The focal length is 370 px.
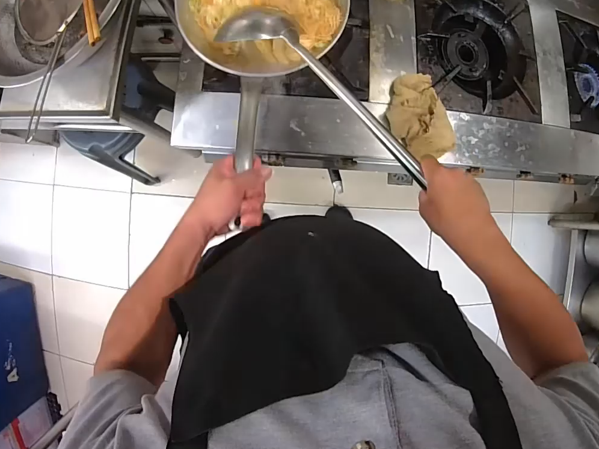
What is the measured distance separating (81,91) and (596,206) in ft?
6.83

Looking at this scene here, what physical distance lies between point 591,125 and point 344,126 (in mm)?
625

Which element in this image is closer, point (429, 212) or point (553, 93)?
point (429, 212)

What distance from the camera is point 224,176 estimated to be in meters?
0.46

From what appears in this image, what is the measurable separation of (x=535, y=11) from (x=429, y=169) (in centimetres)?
59.9

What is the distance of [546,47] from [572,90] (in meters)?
0.12

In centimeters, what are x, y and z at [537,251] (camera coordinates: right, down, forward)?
(108.3, 16.2, 144.3)

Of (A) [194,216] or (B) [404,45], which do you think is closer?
(A) [194,216]

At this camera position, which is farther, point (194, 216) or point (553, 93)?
point (553, 93)

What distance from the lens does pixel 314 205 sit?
4.696 feet

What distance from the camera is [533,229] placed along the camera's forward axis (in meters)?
1.47

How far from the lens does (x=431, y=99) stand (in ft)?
2.01

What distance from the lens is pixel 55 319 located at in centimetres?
142.3

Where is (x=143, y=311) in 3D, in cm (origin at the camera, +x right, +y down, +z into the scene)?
(-17.9, 10.6, 39.6)

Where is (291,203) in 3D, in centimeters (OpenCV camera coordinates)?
(-3.1, -8.0, 144.0)

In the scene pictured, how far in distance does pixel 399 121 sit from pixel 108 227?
4.120ft

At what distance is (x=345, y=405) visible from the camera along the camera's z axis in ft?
0.67

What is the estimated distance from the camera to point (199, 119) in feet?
2.06

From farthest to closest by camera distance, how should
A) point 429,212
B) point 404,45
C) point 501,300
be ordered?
point 404,45 > point 429,212 > point 501,300

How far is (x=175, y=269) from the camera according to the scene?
0.44 m

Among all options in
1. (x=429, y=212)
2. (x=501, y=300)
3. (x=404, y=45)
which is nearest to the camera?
(x=501, y=300)

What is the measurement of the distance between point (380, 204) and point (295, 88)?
0.96 m

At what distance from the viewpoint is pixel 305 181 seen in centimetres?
139.6
